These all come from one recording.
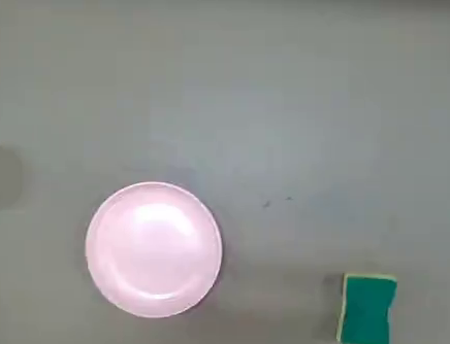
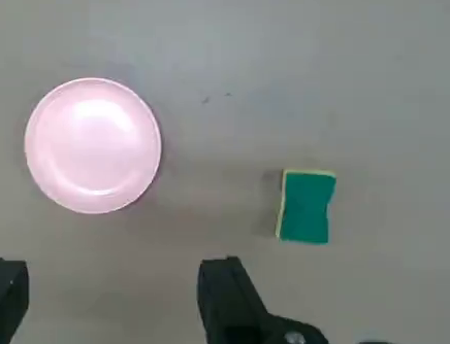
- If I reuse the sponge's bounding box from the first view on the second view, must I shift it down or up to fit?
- up
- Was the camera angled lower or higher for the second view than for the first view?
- lower
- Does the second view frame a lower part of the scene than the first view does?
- yes
